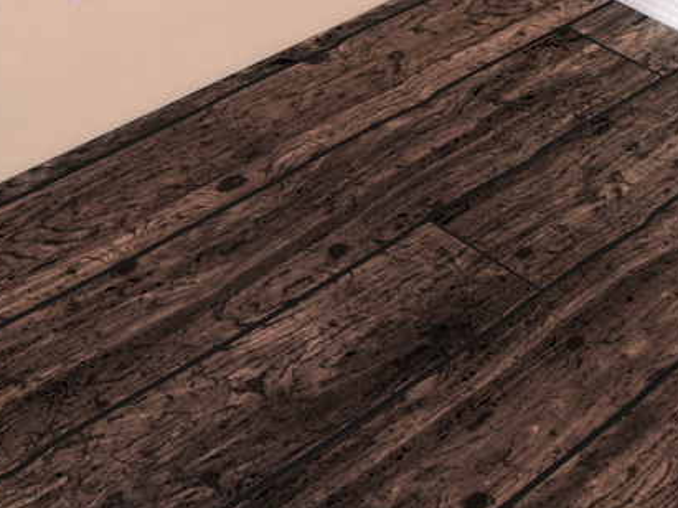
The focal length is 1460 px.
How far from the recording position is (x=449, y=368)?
1923 mm

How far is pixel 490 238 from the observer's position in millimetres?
2128

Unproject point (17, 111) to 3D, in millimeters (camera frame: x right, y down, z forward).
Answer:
(-456, -202, 2049)

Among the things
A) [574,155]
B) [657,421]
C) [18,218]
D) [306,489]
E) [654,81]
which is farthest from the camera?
[654,81]

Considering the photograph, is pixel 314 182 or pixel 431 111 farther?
pixel 431 111

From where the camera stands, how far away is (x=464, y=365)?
1.93 meters

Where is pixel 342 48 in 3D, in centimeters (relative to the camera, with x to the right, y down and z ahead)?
(1, -35, 247)

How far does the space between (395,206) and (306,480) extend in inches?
21.2

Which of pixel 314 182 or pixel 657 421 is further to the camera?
pixel 314 182

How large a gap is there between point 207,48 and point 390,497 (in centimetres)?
86

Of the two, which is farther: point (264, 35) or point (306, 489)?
point (264, 35)

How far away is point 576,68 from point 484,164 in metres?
0.34

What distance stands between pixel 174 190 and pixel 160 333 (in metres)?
0.30

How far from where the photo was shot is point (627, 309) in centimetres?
204

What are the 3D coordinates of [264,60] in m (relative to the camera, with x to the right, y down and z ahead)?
(-0.12, -0.32, 2.42)

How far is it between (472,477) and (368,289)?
0.34 m

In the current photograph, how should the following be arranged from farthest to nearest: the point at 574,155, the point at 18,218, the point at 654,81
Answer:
1. the point at 654,81
2. the point at 574,155
3. the point at 18,218

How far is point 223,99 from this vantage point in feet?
7.63

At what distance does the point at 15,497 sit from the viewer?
170cm

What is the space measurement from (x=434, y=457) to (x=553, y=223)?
0.50 m

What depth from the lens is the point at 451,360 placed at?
193cm

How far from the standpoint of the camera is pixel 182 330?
192 centimetres

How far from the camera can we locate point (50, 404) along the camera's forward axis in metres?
1.81
